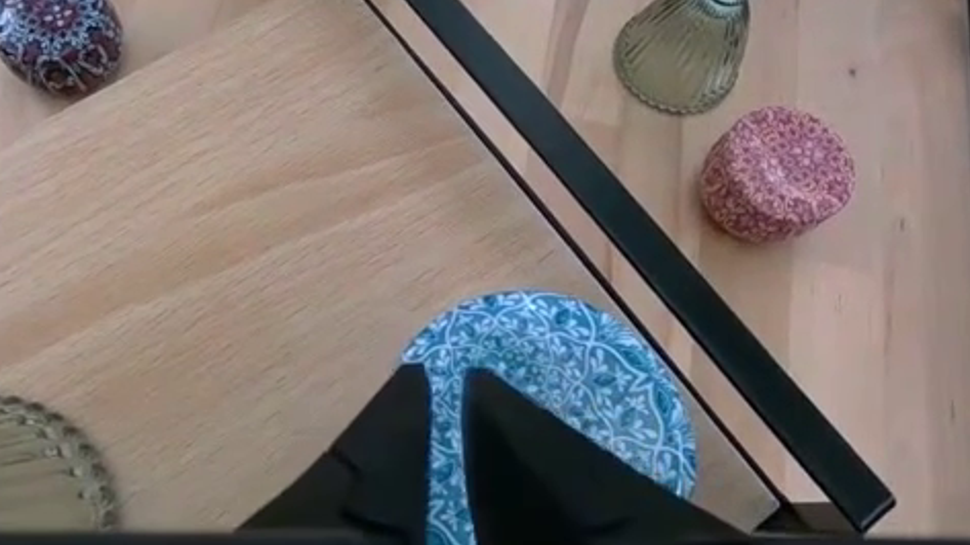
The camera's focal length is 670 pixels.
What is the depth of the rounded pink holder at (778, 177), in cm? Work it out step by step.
Physical size ≈ 6.2 cm
Opposite edges: (736, 120), (809, 229)
Size in the image = √((809 − 736)² + (229 − 120)²) = 131 px
Depth = focal length × physical size ÷ size in the image = 670 × 6.2 ÷ 131 = 31.7 cm
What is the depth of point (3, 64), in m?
0.365
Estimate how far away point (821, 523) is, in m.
0.145
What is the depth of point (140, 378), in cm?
16.8
